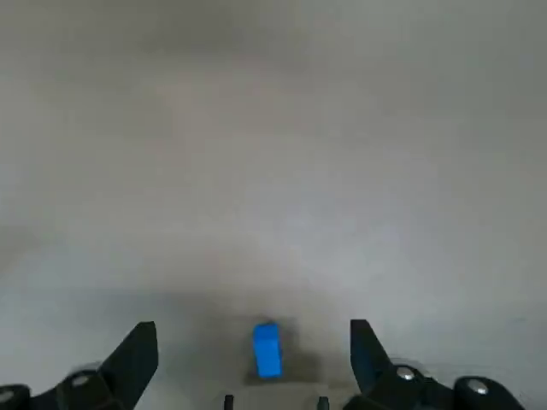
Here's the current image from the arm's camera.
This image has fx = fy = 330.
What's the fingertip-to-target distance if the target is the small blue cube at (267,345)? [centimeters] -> 11.9cm.
